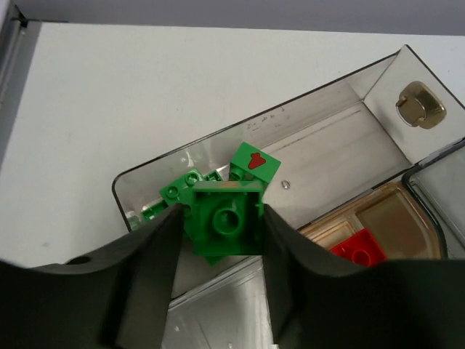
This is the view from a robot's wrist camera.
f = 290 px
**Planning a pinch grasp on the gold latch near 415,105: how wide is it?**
2.9cm

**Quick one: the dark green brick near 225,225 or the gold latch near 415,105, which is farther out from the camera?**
the gold latch

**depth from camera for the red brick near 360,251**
19.3cm

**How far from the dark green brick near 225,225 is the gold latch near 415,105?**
18.5cm

